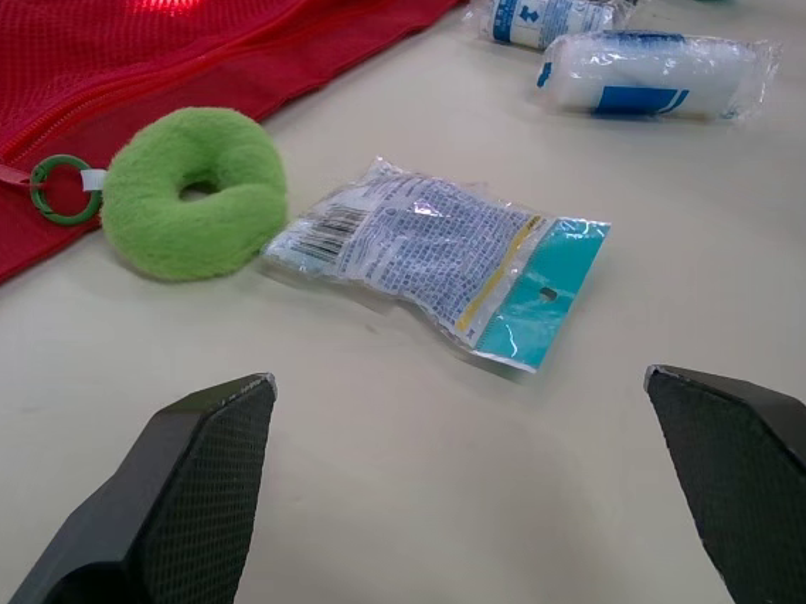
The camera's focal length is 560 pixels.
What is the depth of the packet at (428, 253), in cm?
18.3
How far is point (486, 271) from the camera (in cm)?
17.9
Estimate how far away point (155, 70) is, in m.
0.227
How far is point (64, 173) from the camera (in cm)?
18.3
